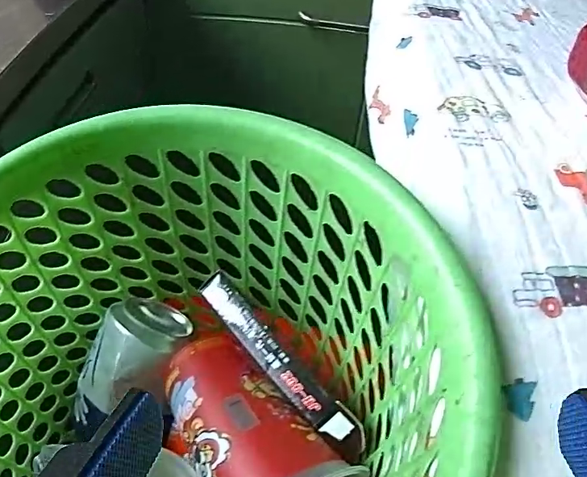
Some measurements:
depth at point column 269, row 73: 67 centimetres
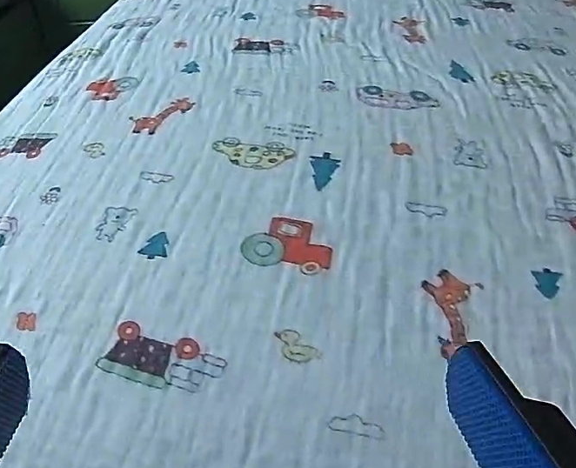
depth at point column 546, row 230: 26 centimetres
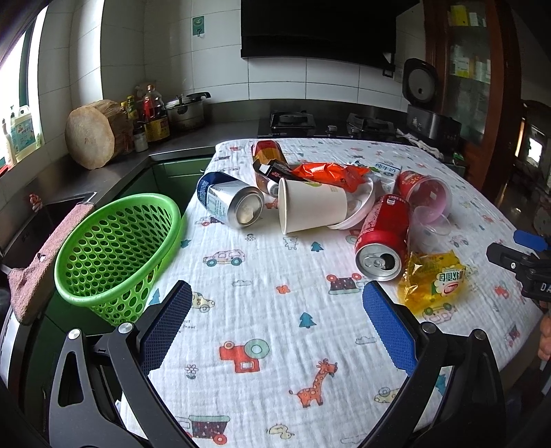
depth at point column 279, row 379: 14 centimetres
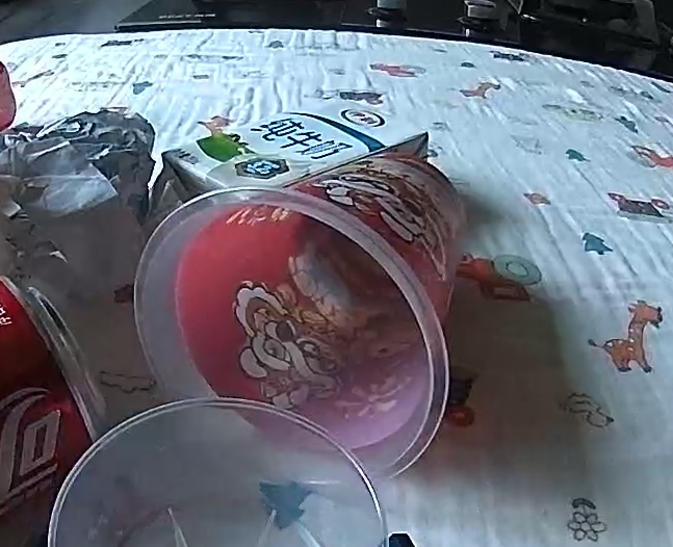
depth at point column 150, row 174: 24 centimetres
